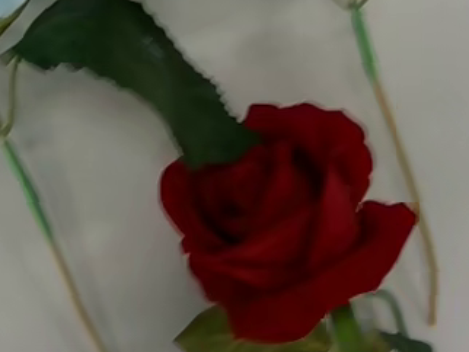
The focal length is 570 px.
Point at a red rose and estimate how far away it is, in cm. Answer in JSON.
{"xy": [287, 218], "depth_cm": 19.2}
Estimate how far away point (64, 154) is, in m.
0.240
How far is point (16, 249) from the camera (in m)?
0.238
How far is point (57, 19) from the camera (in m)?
0.202
